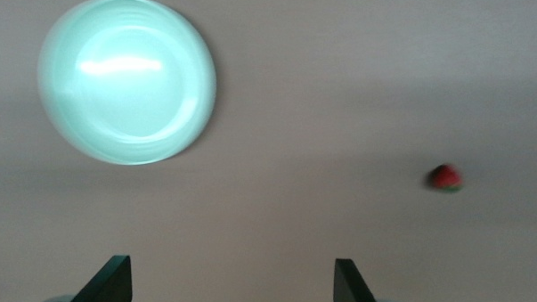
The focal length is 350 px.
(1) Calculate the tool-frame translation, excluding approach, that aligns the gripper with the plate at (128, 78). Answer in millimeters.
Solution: 147 millimeters to the left, 124 millimeters up
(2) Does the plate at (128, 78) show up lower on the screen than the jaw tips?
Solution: no
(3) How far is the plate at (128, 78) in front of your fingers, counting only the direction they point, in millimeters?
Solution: 276 millimeters
